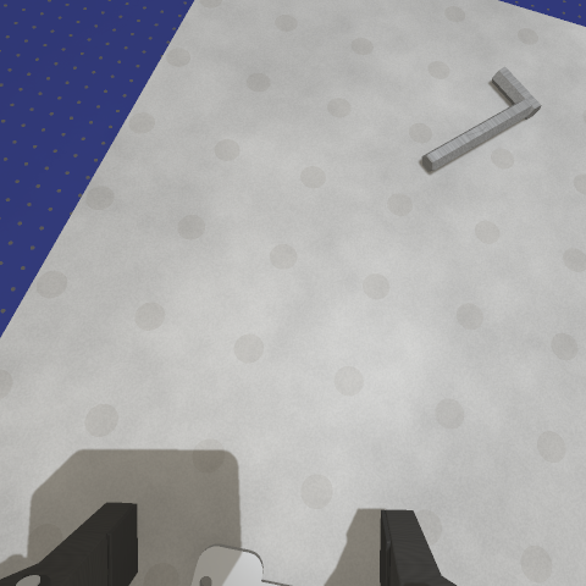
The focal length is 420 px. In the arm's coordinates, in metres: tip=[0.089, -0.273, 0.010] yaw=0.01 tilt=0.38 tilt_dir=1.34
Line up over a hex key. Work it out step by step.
Hex key: pixel (490, 127)
Going straight down, the gripper lands at: (261, 530)
Gap right in the image ≈ 0.094 m
Gap up in the image ≈ 0.168 m
Image right, in the arm's axes = (cos(yaw), sin(yaw)) = (cos(0.01), sin(0.01)) = (1.000, 0.010)
Image up, in the arm's axes = (-sin(yaw), cos(yaw)) = (-0.010, 1.000)
Move = gap right * image right + gap up * image up = 0.094 * (1.000, 0.010) + 0.168 * (-0.010, 1.000) = (0.092, 0.169) m
Target = tip + move = (0.089, -0.273) + (0.092, 0.169) = (0.181, -0.104) m
Distance to move = sqrt(0.092^2 + 0.169^2) = 0.192 m
Lined up before moving (within 0.02 m)? 0.192 >= 0.02, so no
